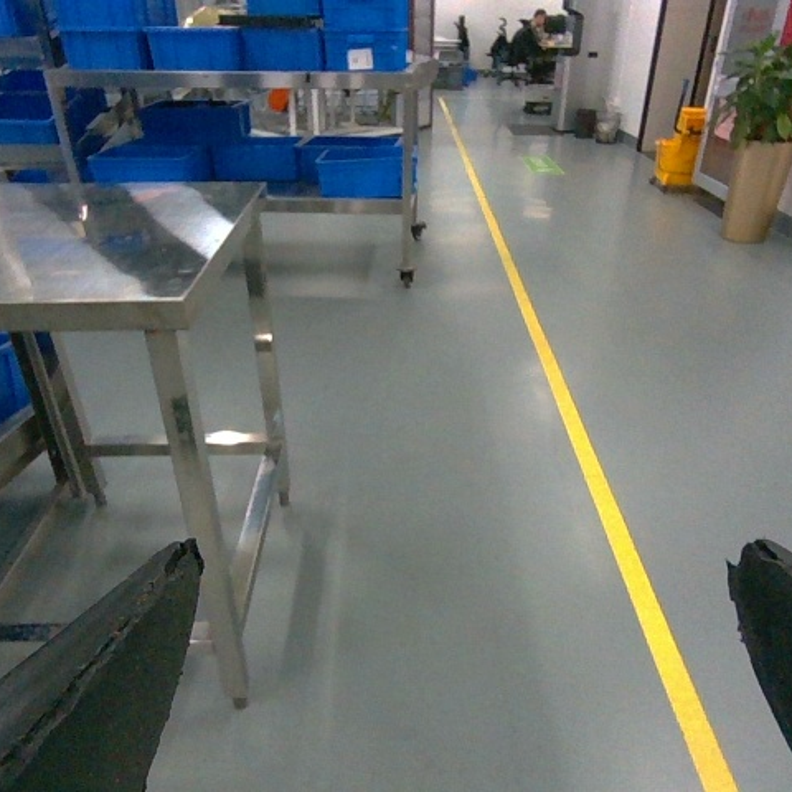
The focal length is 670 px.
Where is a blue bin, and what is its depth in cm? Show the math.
Pixel: (220, 53)
Edges: (150, 48), (241, 48)
Apparent span = 241 - 150 = 91 px
Real span ≈ 35.4 cm
Depth = focal length × real span / apparent span = 670 × 35.4 / 91 = 260.6 cm
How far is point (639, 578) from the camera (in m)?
1.459
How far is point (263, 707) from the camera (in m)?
1.179
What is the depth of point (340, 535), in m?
1.576
